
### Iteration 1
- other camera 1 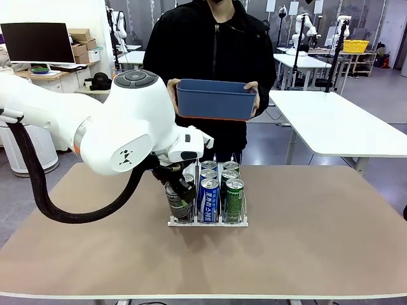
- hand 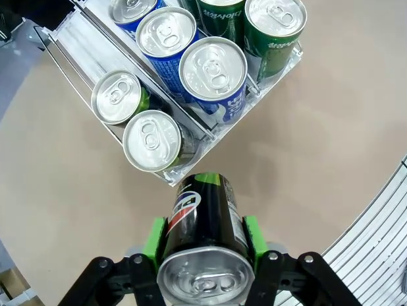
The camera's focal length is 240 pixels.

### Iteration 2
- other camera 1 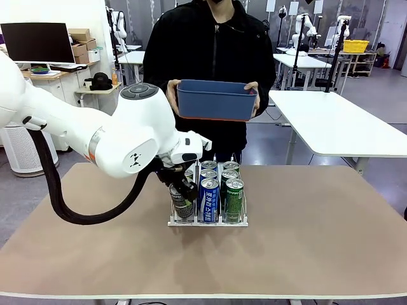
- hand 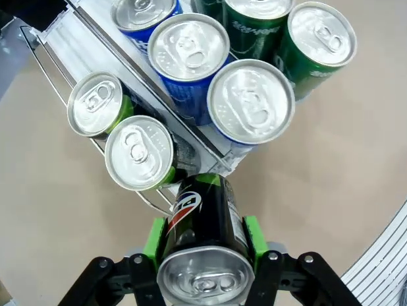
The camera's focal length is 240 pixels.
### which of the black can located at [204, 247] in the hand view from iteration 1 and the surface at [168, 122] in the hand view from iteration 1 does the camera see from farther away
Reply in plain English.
Between the black can located at [204, 247] in the hand view from iteration 1 and the surface at [168, 122] in the hand view from iteration 1, the one lying at greater depth is the surface at [168, 122] in the hand view from iteration 1.

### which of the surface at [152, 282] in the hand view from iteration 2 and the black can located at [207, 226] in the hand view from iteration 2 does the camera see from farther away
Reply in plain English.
Between the surface at [152, 282] in the hand view from iteration 2 and the black can located at [207, 226] in the hand view from iteration 2, the greater distance from the camera belongs to the black can located at [207, 226] in the hand view from iteration 2.

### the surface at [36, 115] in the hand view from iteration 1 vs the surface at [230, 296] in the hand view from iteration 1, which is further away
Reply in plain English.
Of the pair the surface at [36, 115] in the hand view from iteration 1 and the surface at [230, 296] in the hand view from iteration 1, the one farther out is the surface at [36, 115] in the hand view from iteration 1.

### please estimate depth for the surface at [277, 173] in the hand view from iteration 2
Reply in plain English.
Measured from the camera, the surface at [277, 173] in the hand view from iteration 2 is 10.8 inches away.

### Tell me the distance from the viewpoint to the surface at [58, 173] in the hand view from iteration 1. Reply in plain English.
By my estimate, the surface at [58, 173] in the hand view from iteration 1 is 13.9 inches from the camera.

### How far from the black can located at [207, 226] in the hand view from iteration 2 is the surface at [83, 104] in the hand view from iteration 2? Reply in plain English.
From the surface at [83, 104] in the hand view from iteration 2 to the black can located at [207, 226] in the hand view from iteration 2 it is 4.9 inches.

